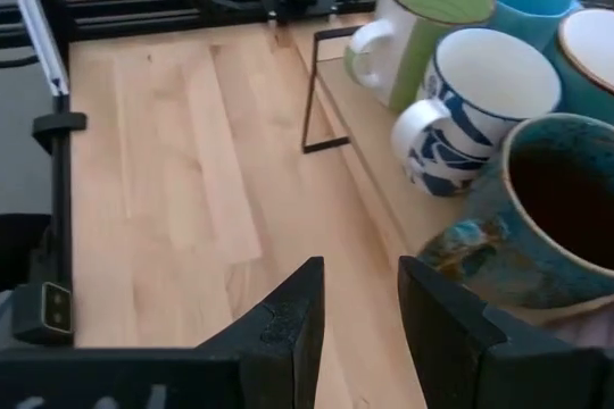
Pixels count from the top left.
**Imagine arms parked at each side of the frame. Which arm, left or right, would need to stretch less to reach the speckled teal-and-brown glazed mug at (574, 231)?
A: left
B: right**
B

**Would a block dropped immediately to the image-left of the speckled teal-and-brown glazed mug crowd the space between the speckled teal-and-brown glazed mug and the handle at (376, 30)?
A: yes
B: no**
A

